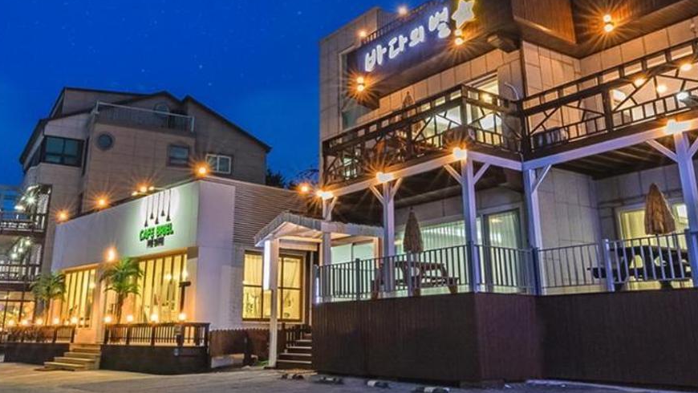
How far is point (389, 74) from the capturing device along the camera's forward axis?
750 inches

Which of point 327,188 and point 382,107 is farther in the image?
point 382,107

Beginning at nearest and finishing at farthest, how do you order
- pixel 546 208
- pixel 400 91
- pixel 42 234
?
pixel 546 208
pixel 400 91
pixel 42 234

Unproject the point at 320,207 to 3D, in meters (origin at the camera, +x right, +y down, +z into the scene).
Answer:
(-0.83, 0.40, 17.72)

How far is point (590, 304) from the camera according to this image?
11.2 meters

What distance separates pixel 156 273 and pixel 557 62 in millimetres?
17087

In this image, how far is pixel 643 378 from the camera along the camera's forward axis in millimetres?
10182

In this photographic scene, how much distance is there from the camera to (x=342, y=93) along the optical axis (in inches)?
867

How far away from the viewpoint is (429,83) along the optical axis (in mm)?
18722

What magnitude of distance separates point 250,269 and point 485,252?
1202cm

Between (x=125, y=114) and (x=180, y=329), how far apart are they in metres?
22.2

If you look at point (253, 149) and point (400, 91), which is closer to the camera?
point (400, 91)

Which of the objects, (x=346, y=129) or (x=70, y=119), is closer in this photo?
(x=346, y=129)

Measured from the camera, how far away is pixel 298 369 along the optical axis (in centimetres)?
1598

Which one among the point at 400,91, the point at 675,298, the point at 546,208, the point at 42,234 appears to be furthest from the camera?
the point at 42,234

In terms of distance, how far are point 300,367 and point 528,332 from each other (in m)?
7.01

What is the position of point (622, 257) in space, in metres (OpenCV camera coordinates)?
(5.58, 1.28, 11.21)

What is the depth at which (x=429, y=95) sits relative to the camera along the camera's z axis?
1823cm

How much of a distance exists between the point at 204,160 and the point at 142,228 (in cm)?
1230

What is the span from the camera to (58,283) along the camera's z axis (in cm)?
2809

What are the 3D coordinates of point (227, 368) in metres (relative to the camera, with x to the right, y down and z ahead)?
(-3.84, 5.57, 18.25)

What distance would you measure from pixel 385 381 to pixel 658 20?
1181 cm

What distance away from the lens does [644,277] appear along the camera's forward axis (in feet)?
35.3
